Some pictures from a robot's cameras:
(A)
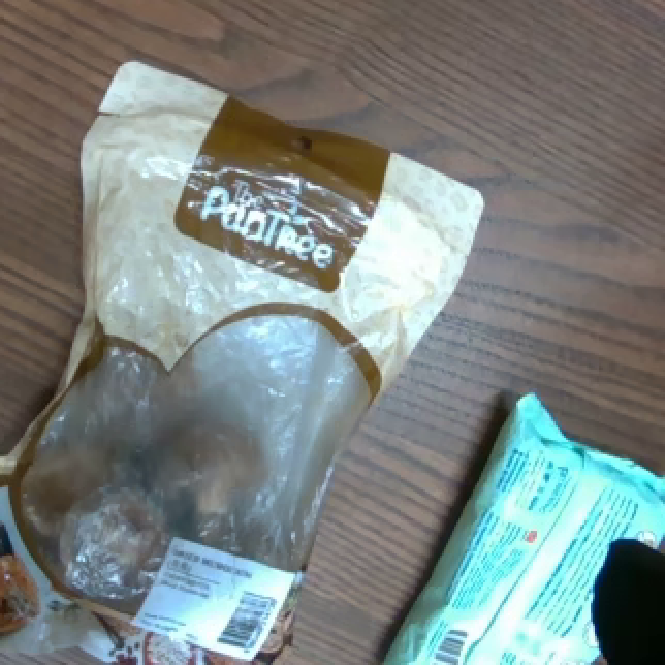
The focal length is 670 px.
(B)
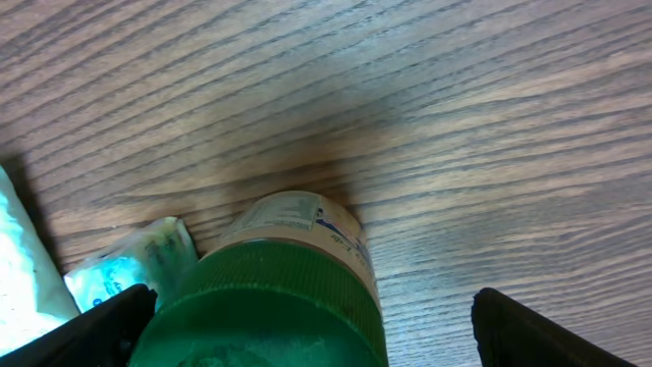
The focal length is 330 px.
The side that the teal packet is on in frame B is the left.
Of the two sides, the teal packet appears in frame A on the right.
